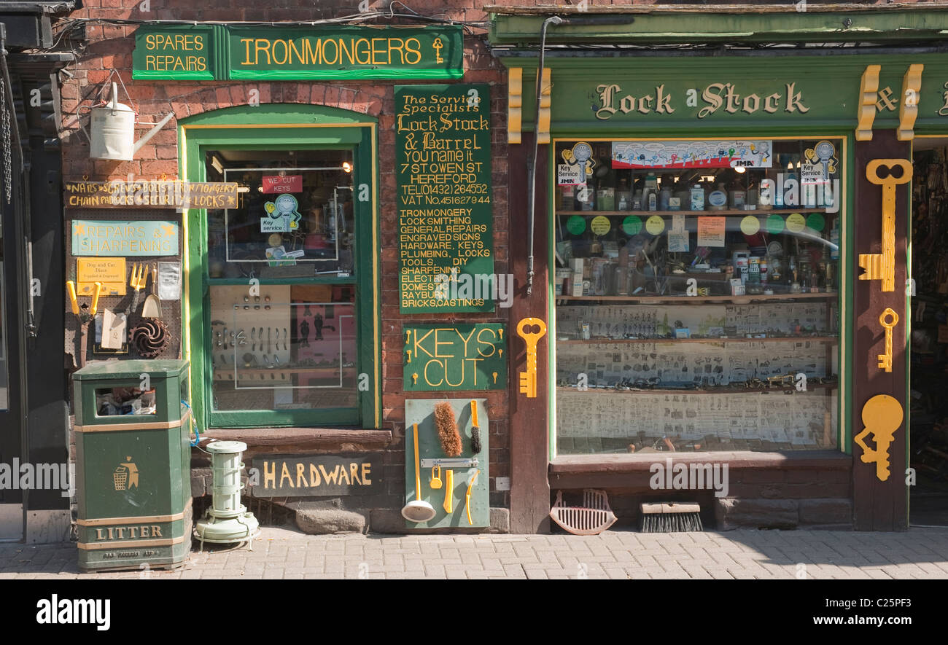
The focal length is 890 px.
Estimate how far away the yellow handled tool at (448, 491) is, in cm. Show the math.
Opposite edges: (448, 469), (448, 513)
Actual size across the view ≈ 32.5 cm
Size in the image = 513 - 469 = 44 px
Depth = focal length × actual size / size in the image = 890 × 32.5 / 44 = 657.4 cm
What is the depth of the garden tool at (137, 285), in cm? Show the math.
Opposite edges: (138, 263), (133, 313)
Actual size across the view ≈ 36.3 cm
Size in the image = √((138 - 133)² + (313 - 263)²) = 50 px
Depth = focal length × actual size / size in the image = 890 × 36.3 / 50 = 646.1 cm
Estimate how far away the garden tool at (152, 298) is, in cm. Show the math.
Opposite edges: (153, 266), (153, 319)
Actual size across the view ≈ 37.9 cm
Size in the image = 319 - 266 = 53 px
Depth = focal length × actual size / size in the image = 890 × 37.9 / 53 = 636.4 cm
